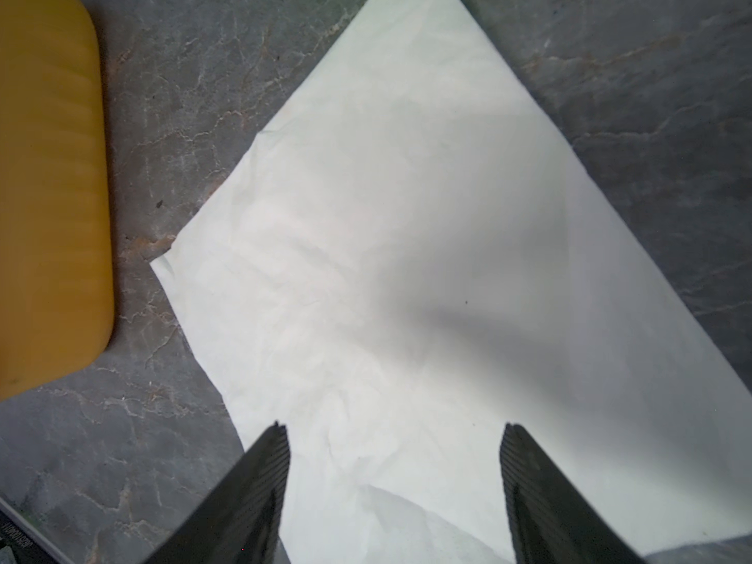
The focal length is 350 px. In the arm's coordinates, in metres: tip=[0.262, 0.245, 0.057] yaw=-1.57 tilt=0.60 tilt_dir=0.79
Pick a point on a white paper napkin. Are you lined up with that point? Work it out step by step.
White paper napkin: pixel (376, 189)
Where the gripper would land, going straight down: (437, 383)
Offset right in the image ≈ -0.026 m
Offset up in the image ≈ 0.068 m
Image right, in the arm's axes = (cos(yaw), sin(yaw)) = (cos(-1.57), sin(-1.57)) = (0.001, -1.000)
Image up, in the arm's axes = (-sin(yaw), cos(yaw)) = (1.000, 0.001)
Move = offset right × image right + offset up × image up = -0.026 × (0.001, -1.000) + 0.068 × (1.000, 0.001) = (0.068, 0.026) m
Goal = tip + move = (0.262, 0.245) + (0.068, 0.026) = (0.330, 0.271) m
Length of the move = √(0.068² + 0.026²) = 0.073 m
Lined up (within 0.02 m)? 0.073 ≥ 0.02, so no
